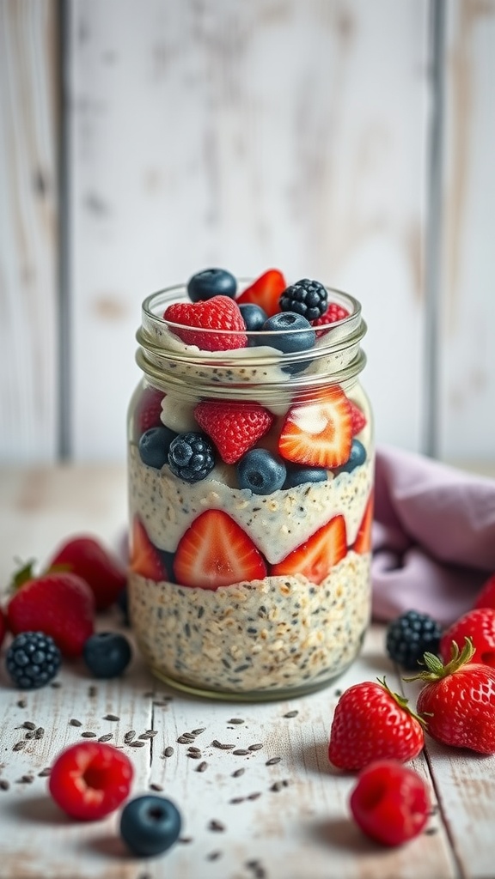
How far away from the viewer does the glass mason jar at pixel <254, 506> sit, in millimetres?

525 millimetres

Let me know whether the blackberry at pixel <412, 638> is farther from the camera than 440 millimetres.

yes

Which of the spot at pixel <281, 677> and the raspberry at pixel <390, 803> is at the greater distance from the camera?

the spot at pixel <281, 677>

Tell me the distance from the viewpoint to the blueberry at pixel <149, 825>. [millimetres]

471 millimetres

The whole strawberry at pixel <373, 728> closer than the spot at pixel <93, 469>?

yes

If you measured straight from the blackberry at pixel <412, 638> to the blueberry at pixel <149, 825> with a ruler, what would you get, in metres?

0.137 metres

